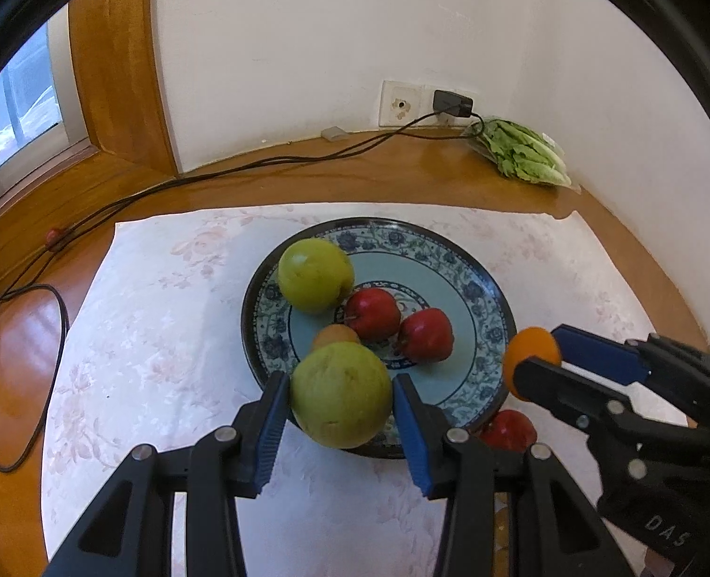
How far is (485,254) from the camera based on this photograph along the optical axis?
0.250 metres

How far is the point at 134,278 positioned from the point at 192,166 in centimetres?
21.1

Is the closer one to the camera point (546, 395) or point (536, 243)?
point (546, 395)

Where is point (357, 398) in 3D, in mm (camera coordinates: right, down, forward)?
(1, 40, 101)

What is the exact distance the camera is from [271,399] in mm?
92

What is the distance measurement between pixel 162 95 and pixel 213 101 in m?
0.069

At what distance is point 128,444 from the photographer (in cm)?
10.9

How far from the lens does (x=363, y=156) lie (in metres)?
0.372

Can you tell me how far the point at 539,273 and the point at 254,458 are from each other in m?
0.282

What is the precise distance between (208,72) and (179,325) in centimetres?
30.6

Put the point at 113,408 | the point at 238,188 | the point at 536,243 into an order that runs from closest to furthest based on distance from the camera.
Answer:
the point at 113,408
the point at 536,243
the point at 238,188

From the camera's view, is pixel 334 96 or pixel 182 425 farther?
pixel 334 96

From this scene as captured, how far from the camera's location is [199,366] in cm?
15.1

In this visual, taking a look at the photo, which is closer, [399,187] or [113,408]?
[113,408]

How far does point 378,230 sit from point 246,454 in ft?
0.631

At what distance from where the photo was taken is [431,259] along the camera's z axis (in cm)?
22.1

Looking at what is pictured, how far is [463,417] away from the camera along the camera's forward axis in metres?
0.139

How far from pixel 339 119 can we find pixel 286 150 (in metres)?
0.108

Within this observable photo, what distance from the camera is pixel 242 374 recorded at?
0.153 metres

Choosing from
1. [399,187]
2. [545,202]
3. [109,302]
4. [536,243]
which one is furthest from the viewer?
[545,202]

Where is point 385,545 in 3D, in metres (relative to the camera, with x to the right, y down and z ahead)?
(0.017, 0.125, 0.100)

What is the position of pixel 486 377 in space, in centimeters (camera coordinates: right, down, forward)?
(8.1, 5.3, 15.8)

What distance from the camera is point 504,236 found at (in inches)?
10.79
